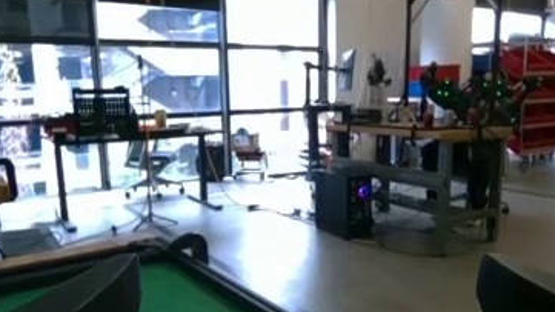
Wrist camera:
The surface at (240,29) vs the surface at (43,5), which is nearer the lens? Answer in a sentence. The surface at (43,5) is nearer the lens.
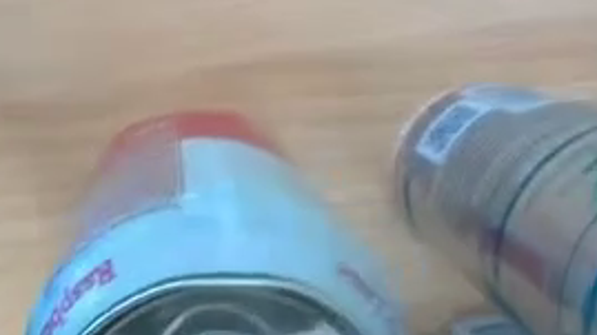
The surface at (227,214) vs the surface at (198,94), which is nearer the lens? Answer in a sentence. The surface at (227,214) is nearer the lens.
